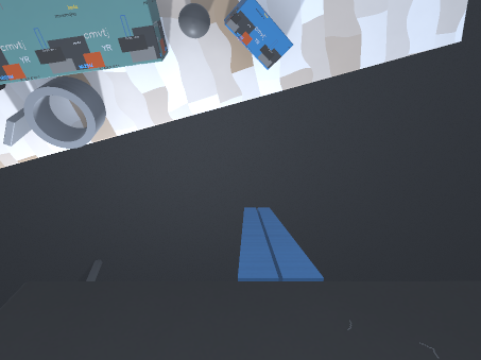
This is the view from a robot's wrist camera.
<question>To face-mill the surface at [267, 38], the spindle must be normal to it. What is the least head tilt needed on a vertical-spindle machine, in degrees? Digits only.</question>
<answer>0</answer>
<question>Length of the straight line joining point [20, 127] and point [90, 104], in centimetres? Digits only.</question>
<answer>12</answer>
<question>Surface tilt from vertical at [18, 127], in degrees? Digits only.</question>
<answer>1</answer>
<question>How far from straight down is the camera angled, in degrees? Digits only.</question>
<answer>37</answer>
